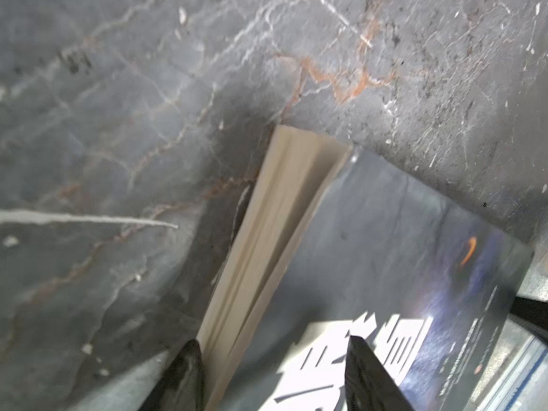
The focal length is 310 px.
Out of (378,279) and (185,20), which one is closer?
(185,20)

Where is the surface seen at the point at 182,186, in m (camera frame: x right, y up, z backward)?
(-0.025, 0.005, -0.085)

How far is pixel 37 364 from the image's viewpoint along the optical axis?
0.266 feet

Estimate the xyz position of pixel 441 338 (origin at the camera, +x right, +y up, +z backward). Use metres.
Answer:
(0.088, -0.065, -0.169)

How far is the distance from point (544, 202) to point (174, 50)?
281 millimetres

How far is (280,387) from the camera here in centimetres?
10.8

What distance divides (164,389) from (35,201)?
0.166 ft

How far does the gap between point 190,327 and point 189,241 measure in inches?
1.11

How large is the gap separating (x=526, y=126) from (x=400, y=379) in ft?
0.507

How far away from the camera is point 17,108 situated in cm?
6.2

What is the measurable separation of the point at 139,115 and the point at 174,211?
1.00 inches

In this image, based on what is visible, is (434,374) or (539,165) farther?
(539,165)

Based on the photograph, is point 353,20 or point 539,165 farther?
point 539,165

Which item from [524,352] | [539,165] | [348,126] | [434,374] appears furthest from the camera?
[524,352]

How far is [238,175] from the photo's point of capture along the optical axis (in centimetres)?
9.3

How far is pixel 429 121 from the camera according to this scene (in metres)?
0.133

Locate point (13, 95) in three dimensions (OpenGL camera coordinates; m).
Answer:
(-0.052, 0.021, -0.061)

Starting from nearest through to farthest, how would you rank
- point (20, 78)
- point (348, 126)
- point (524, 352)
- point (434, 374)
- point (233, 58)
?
point (20, 78) → point (233, 58) → point (348, 126) → point (434, 374) → point (524, 352)

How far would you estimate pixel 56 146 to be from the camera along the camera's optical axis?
0.222 ft

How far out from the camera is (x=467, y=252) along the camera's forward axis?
0.155 meters

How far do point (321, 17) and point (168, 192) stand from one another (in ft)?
0.215

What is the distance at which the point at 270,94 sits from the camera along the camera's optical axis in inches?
3.54

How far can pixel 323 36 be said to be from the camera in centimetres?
9.3
